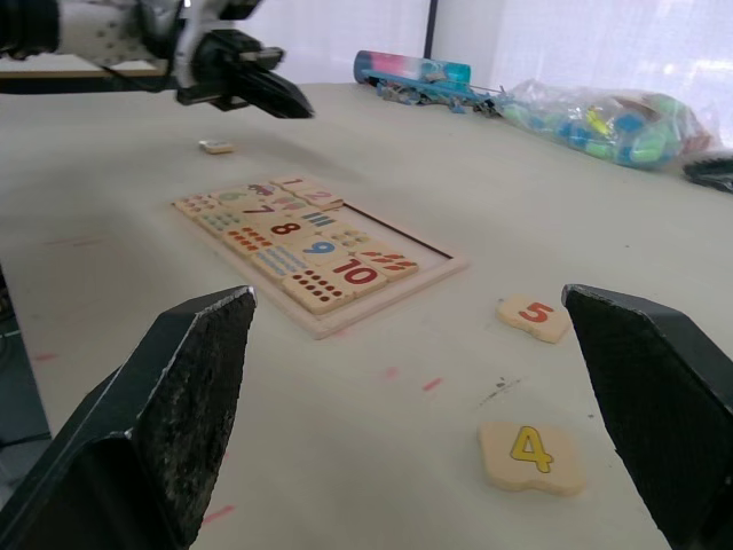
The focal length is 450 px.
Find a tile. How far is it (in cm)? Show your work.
Location: (525, 457)
Endpoints: (484, 453), (579, 463)
Size in pixels = sqrt((579 - 484)^2 + (463 - 453)^2) = 96 px
Physical size: about 3.6 cm
Depth = focal length * physical size / size in pixels = 450 * 3.6 / 96 = 16.9 cm
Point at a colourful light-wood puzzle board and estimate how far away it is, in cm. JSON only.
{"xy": [352, 258], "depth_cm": 28.5}
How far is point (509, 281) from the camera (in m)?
0.286
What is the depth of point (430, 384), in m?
0.202
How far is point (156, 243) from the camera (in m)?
0.295
